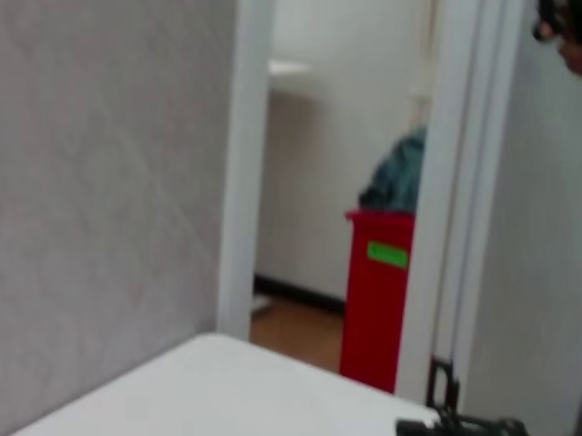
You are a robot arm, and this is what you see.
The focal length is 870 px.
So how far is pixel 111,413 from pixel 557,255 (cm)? About 77.2 cm, straight-line.
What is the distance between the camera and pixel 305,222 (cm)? 286.6 cm, roughly.
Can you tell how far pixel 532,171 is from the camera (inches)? Its depth is about 50.7 in.
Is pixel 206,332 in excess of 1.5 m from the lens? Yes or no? no
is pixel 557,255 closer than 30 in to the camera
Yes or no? no
